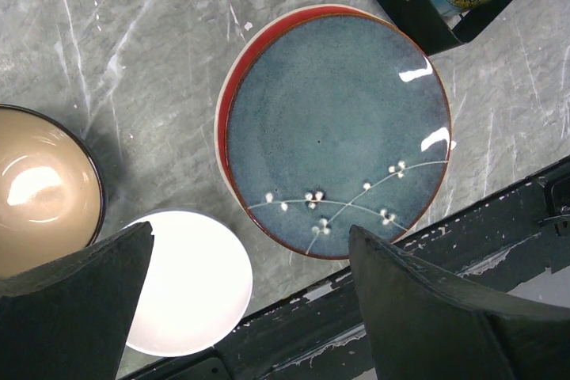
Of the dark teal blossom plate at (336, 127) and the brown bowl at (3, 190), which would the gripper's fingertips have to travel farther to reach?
the brown bowl
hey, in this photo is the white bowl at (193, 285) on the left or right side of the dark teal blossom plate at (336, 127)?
left
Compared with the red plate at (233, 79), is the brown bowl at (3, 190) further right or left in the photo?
left
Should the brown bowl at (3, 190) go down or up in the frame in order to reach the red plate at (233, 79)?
up
